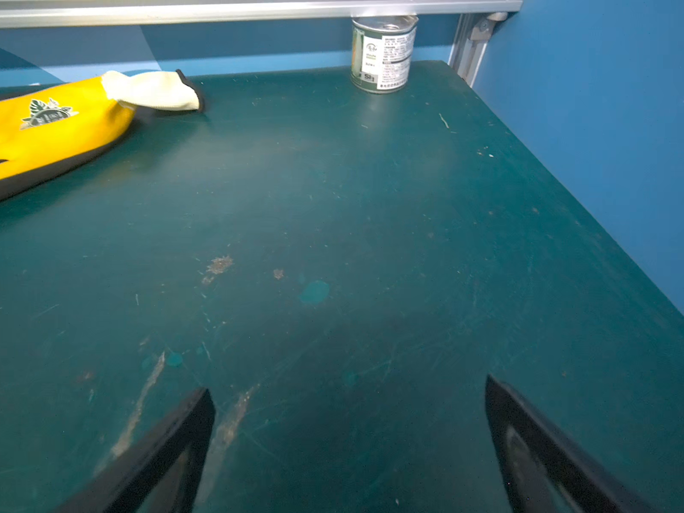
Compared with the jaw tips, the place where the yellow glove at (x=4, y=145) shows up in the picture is higher.
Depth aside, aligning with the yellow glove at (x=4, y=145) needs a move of 0.27 meters left and 0.05 meters up.
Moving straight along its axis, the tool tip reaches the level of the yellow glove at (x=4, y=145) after 0.17 meters.
